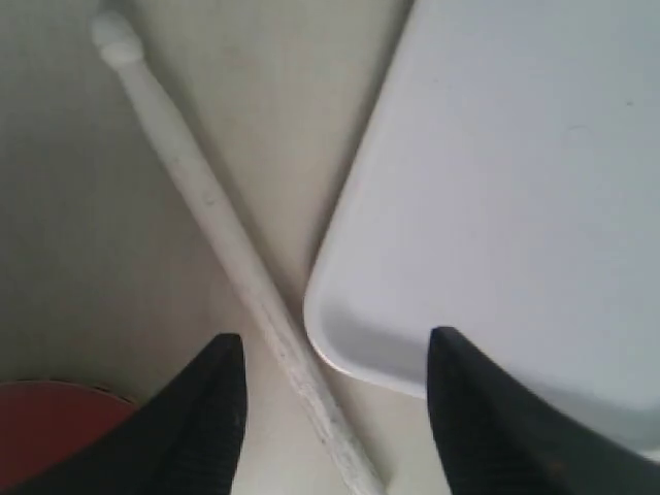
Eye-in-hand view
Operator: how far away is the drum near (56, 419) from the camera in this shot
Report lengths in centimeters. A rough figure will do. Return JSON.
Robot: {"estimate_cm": 16}
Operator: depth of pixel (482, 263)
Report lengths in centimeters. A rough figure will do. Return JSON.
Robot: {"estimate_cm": 21}
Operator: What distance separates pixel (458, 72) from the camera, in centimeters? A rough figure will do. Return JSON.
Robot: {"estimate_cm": 19}
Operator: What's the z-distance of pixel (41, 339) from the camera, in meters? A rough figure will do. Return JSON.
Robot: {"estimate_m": 0.20}
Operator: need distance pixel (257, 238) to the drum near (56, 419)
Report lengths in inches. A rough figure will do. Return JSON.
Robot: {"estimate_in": 3}
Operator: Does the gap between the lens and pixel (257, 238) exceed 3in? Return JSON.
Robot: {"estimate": true}
